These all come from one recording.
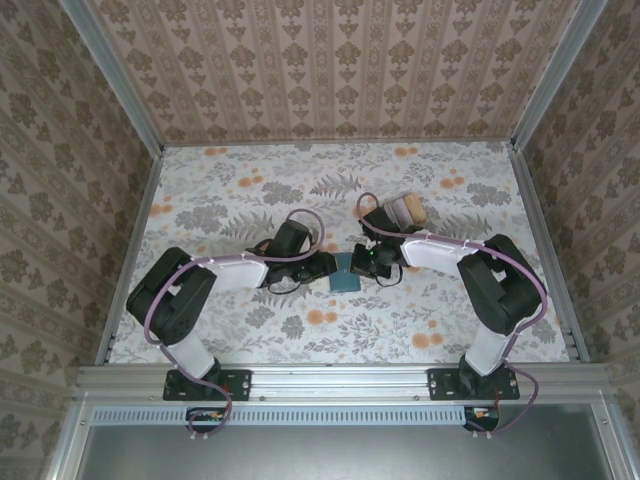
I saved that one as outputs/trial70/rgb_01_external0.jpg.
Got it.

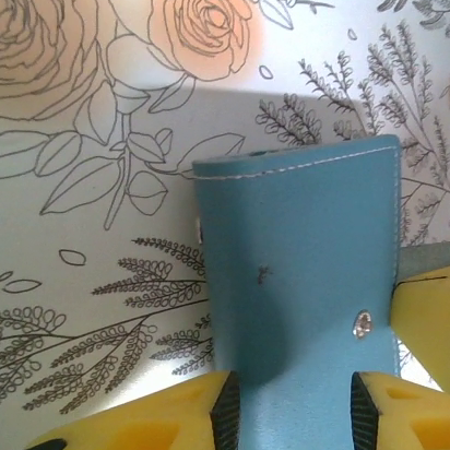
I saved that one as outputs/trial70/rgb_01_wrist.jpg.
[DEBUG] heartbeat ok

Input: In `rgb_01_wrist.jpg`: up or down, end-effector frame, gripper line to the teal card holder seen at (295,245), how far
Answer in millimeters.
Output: Nudge it 27 mm up.
